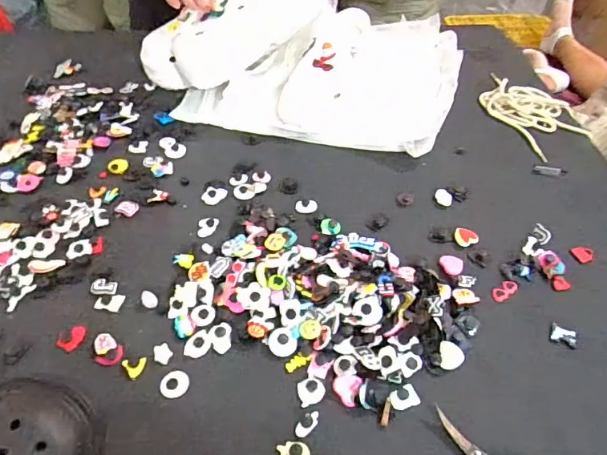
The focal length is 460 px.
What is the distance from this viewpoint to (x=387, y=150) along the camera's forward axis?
0.68 m

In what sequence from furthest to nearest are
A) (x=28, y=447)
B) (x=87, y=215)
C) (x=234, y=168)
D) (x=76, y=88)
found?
(x=76, y=88) > (x=234, y=168) > (x=87, y=215) > (x=28, y=447)

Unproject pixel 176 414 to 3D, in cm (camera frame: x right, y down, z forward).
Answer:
(-11.6, 17.2, 42.8)

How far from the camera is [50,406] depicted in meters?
0.36

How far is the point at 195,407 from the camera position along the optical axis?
1.414ft

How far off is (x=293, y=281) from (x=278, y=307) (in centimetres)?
3.1

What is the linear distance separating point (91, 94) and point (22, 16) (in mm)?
1904

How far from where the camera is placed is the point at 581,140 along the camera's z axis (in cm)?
67.1

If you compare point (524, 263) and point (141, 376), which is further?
point (524, 263)

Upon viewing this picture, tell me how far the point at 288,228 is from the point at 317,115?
212 mm

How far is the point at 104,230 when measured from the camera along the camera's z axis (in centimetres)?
58.2

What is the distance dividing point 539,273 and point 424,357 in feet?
0.61

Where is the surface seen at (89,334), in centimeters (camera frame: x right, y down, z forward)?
(-21.9, 11.0, 48.5)

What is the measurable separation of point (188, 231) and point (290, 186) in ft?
0.48

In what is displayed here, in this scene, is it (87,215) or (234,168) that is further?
(234,168)

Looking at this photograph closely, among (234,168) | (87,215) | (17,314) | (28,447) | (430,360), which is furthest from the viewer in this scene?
(234,168)

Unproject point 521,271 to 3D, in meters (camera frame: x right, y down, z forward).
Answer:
(0.256, 0.052, 0.523)

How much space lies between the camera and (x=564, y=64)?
1514 millimetres

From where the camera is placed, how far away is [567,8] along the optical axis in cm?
158.2

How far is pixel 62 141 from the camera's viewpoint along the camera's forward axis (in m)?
0.68

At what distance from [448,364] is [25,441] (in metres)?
0.36

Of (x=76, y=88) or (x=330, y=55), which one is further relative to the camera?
(x=76, y=88)

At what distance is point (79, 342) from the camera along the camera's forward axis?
480 millimetres
